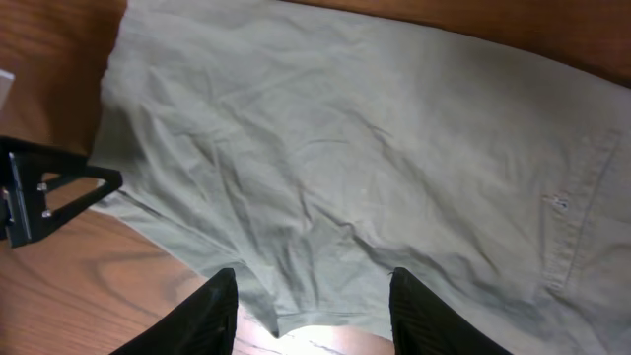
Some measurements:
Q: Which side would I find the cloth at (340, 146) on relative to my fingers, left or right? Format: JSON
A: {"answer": "right"}
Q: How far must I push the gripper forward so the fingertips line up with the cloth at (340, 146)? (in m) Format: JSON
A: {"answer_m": 0.218}
